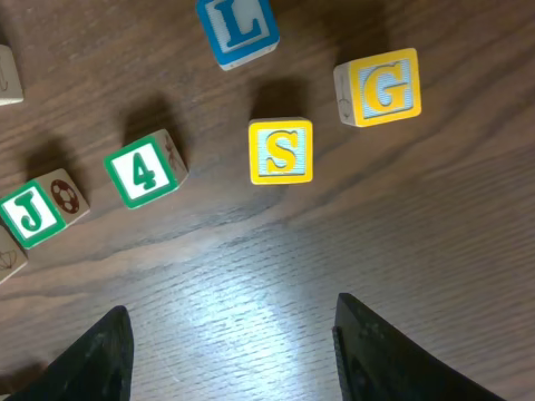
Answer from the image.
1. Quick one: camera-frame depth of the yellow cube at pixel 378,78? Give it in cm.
Approximately 16.2 centimeters
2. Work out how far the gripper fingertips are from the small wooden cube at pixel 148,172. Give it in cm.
Approximately 10.5 centimeters
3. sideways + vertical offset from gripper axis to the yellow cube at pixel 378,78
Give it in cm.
6.9 centimeters right, 5.3 centimeters up
